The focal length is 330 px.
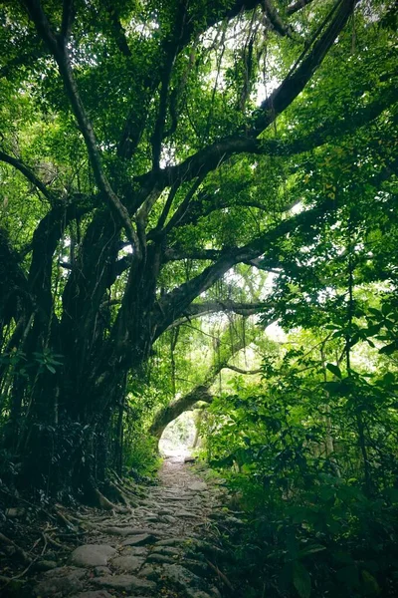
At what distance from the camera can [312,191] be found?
488cm

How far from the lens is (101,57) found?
13.8 feet

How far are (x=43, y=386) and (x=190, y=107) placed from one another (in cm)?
431

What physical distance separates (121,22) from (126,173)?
6.52 ft

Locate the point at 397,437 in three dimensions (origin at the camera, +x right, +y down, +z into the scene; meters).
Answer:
(1.56, 1.08, 2.59)

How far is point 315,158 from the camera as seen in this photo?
13.4 feet

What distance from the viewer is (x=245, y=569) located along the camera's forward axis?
2.47 metres

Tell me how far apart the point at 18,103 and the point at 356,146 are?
16.3 ft

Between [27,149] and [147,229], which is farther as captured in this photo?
[147,229]

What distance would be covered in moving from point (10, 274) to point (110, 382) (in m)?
1.99

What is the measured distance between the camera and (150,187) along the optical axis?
4840mm

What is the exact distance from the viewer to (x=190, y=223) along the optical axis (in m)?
5.60

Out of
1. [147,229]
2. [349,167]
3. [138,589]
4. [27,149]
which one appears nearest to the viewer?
[138,589]

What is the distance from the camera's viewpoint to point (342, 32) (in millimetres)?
4523

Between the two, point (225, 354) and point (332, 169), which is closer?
point (332, 169)

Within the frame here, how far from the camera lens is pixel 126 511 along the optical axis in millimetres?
4270

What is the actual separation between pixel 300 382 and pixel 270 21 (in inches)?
175

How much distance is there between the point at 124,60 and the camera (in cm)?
396

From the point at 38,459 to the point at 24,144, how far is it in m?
5.44

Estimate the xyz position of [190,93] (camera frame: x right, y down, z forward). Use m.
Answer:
(-0.11, -2.77, 4.44)

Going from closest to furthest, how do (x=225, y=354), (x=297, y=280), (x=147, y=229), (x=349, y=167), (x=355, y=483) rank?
(x=355, y=483) → (x=349, y=167) → (x=297, y=280) → (x=147, y=229) → (x=225, y=354)

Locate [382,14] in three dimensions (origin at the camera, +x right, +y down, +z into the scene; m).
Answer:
(2.26, -3.50, 4.06)

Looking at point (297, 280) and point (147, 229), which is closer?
point (297, 280)
